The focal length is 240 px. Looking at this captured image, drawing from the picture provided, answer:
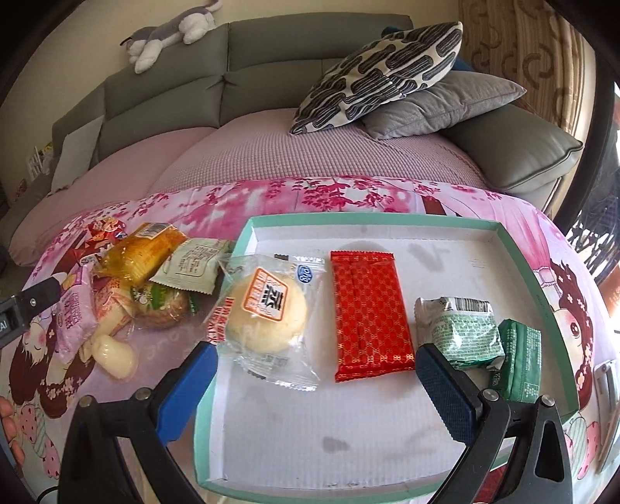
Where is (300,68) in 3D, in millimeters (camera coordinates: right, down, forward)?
(-50, -738, 621)

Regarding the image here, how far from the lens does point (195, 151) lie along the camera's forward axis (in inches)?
18.44

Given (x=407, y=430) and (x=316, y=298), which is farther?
(x=316, y=298)

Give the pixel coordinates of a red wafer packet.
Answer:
[368, 314]

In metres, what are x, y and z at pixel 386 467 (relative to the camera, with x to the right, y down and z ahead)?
(0.046, 0.124, 0.110)

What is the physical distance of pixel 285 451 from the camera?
0.396 ft

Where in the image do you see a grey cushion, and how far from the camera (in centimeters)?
(445, 104), 33.6 centimeters

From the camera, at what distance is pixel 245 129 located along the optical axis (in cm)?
51.8

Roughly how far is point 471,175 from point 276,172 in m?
0.369

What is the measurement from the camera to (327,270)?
21.4 centimetres

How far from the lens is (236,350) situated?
0.128 metres

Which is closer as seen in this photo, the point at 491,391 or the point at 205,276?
the point at 491,391

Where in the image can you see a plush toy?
(170,30)

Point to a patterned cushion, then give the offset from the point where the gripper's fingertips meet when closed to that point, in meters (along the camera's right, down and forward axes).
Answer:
(380,73), offset (0.117, -0.395, 0.174)

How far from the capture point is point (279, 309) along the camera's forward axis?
14.1 centimetres

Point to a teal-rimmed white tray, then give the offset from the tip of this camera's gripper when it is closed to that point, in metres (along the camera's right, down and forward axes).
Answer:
[387,426], offset (0.047, 0.064, -0.001)

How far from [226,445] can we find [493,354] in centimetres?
19.4

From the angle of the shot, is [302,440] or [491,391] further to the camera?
[302,440]

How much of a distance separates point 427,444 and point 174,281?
0.234m

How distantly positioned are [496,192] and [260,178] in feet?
1.373

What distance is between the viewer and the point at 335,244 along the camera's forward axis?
23.6 cm

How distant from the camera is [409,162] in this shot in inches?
14.29
